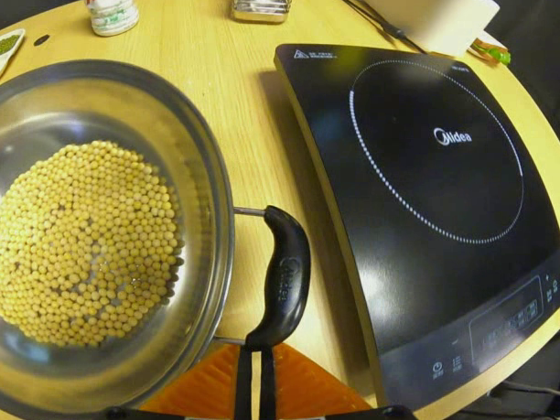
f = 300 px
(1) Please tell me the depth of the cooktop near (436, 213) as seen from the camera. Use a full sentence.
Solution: Along the camera's viewing axis, the cooktop near (436, 213) is 18.6 cm out.
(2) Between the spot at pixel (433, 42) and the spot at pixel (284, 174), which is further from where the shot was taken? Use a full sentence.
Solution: Between the spot at pixel (284, 174) and the spot at pixel (433, 42), the greater distance from the camera belongs to the spot at pixel (433, 42).
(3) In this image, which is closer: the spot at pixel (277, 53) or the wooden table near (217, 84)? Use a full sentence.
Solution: Between the wooden table near (217, 84) and the spot at pixel (277, 53), the nearer to the camera turns out to be the spot at pixel (277, 53).
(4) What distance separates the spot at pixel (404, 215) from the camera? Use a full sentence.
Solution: Seen from the camera, the spot at pixel (404, 215) lies at a depth of 18.2 cm.
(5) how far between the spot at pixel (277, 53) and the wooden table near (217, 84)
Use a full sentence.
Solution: Between the spot at pixel (277, 53) and the wooden table near (217, 84), the distance is 7.6 cm.
